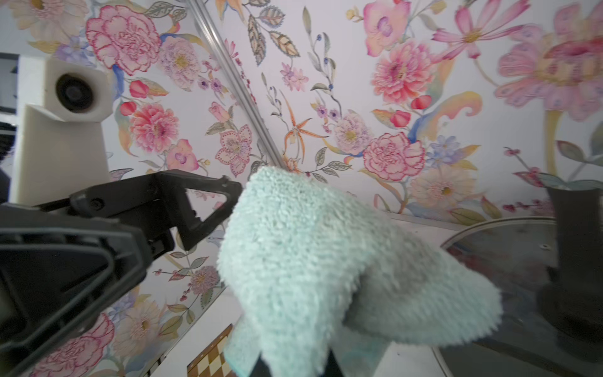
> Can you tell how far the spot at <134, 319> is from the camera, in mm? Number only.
579
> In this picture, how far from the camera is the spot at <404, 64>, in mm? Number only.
407
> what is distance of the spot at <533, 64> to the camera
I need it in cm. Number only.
30.5
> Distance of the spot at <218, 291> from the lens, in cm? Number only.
72.6
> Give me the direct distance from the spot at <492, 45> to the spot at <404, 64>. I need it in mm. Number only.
127
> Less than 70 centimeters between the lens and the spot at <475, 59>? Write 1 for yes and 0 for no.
1
